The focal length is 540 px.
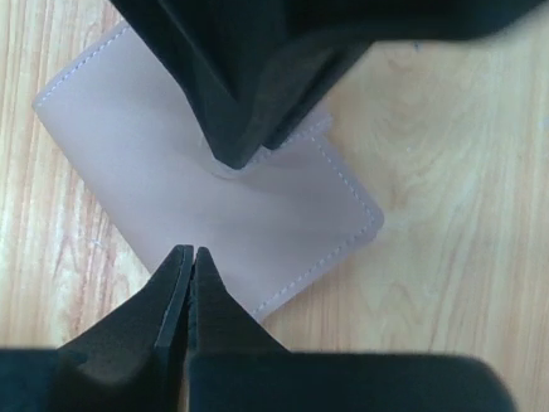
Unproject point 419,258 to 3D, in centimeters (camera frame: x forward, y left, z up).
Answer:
(20.4, -5.2, -1.9)

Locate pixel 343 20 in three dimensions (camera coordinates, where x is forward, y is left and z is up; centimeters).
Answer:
(6.7, -0.8, 2.3)

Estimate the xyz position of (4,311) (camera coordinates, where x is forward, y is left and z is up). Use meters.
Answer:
(0.191, 0.100, -0.039)

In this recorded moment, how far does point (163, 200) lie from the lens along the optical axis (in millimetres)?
182

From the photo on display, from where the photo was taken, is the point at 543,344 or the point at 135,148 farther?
the point at 543,344

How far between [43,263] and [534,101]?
7.42 inches

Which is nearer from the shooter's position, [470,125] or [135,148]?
[135,148]

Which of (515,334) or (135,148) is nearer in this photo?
(135,148)

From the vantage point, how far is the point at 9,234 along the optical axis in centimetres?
19.0

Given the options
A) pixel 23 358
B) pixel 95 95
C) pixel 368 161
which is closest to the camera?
pixel 23 358

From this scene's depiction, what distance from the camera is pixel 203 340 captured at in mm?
83

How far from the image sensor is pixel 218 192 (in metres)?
0.181

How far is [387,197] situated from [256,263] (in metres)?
0.056

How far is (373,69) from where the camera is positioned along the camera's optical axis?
20.0 centimetres

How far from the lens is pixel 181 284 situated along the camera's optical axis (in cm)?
11.2

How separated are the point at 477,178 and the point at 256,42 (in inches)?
5.15

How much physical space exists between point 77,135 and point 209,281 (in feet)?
0.302

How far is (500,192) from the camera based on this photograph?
0.206 m

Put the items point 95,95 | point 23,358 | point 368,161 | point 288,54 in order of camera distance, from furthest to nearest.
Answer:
point 368,161 → point 95,95 → point 288,54 → point 23,358

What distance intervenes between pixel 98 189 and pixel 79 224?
0.73 inches

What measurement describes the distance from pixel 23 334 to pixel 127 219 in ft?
0.197

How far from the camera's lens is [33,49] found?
0.619ft

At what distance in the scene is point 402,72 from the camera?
0.659 feet
